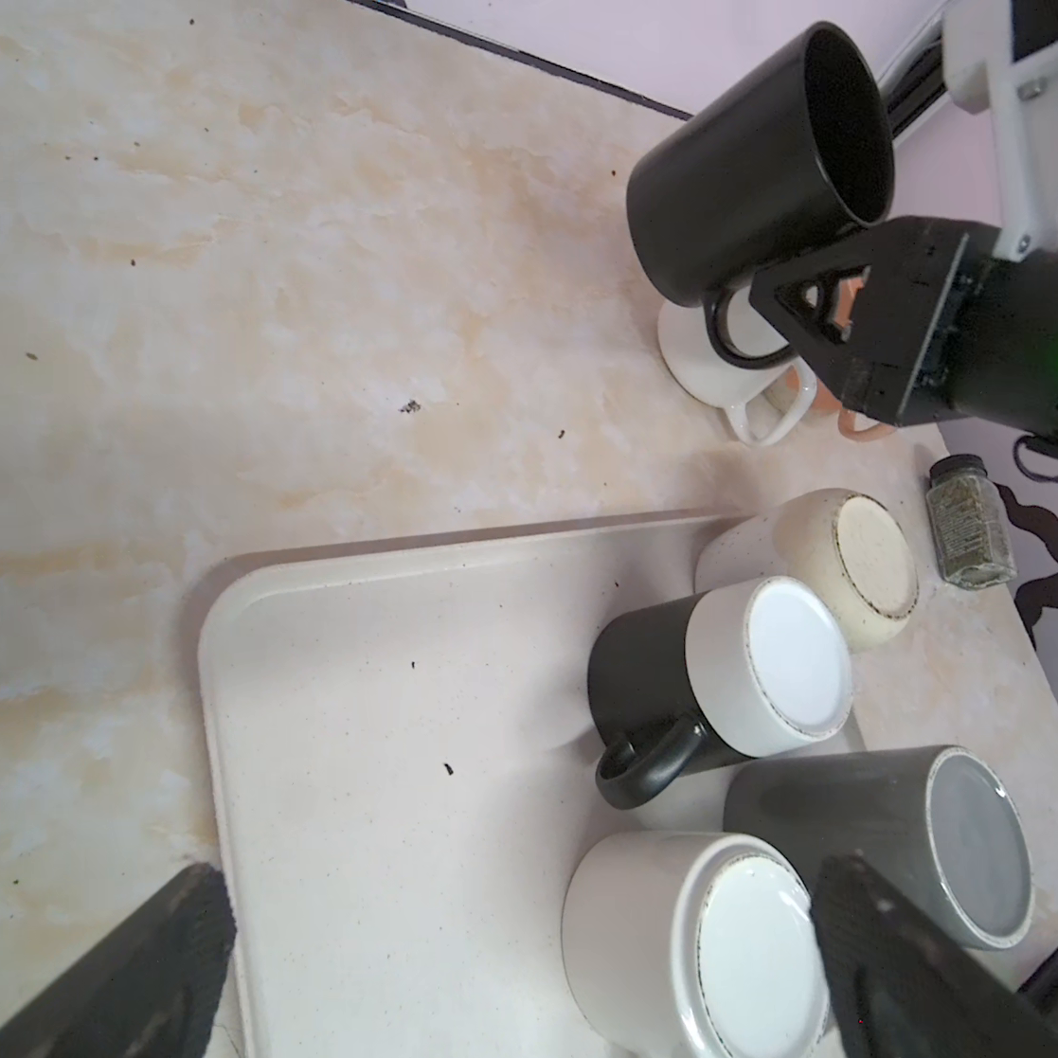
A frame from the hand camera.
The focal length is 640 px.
<question>The black mug at pixel column 720, row 672 — how long is it?
(A) 6.2 cm
(B) 12.4 cm</question>
<answer>(B)</answer>
<question>Let me check the distance from the white mug at pixel column 689, row 941 to the black mug at pixel column 720, row 672.
(A) 9.6 cm
(B) 3.6 cm
(C) 2.2 cm
(D) 5.9 cm</question>
<answer>(A)</answer>
<question>Of the black mug at pixel column 720, row 672 and the white mug at pixel column 689, row 941, which has the smaller depth?
(A) the white mug
(B) the black mug</question>
<answer>(A)</answer>
<question>So how far away from us is the handle at pixel column 632, row 775 in this picture?
(A) 74.4 cm
(B) 27.7 cm
(C) 16.9 cm
(D) 45.4 cm</question>
<answer>(B)</answer>
